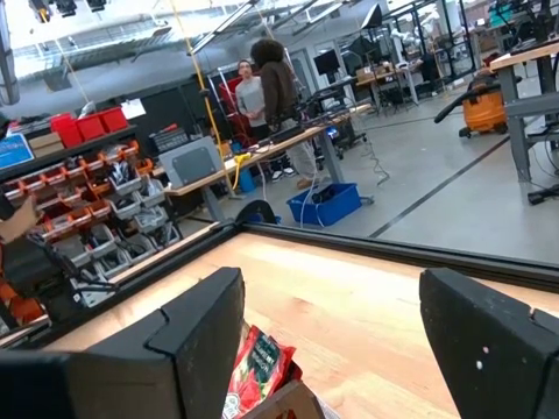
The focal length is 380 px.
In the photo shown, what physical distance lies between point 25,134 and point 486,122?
3661mm

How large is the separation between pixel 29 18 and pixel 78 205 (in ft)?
10.10

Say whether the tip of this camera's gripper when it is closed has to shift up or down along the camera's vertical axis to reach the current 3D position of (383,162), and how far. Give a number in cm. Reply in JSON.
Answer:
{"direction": "up", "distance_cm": 53.7}

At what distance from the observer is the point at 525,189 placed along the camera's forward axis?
2.33 metres

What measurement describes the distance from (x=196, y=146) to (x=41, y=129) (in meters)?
0.85

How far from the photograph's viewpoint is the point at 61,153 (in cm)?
214.2

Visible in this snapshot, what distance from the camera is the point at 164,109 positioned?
4973 millimetres

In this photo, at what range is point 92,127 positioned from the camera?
2227mm

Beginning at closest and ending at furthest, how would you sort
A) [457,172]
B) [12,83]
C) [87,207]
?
[87,207], [457,172], [12,83]

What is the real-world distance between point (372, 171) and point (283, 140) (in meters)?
1.45

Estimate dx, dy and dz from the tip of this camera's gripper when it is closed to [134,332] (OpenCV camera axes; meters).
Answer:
(-0.040, 0.002, -0.043)

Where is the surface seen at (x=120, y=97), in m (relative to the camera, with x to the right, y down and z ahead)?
(-1.934, -1.372, 4.679)

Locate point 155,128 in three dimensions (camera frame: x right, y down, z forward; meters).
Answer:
(-1.596, -1.046, 4.945)

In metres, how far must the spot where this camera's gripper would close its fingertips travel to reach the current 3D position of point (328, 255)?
0.48

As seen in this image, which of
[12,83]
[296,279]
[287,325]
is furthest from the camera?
[12,83]

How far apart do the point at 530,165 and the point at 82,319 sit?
294.8 cm

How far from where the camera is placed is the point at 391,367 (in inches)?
12.86

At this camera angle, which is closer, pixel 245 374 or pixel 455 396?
pixel 455 396

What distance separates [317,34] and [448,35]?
1.70 m

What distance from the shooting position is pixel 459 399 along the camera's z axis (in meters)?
0.08

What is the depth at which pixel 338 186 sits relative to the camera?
10.726 feet

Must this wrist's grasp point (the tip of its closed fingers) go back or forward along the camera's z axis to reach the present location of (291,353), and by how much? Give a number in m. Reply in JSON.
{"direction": "forward", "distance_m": 0.177}

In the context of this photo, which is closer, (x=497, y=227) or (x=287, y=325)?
(x=287, y=325)

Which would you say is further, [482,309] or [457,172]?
[457,172]

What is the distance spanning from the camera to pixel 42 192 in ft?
7.09

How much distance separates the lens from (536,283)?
347 millimetres

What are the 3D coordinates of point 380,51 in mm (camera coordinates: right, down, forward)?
(1352, -2112, 4990)
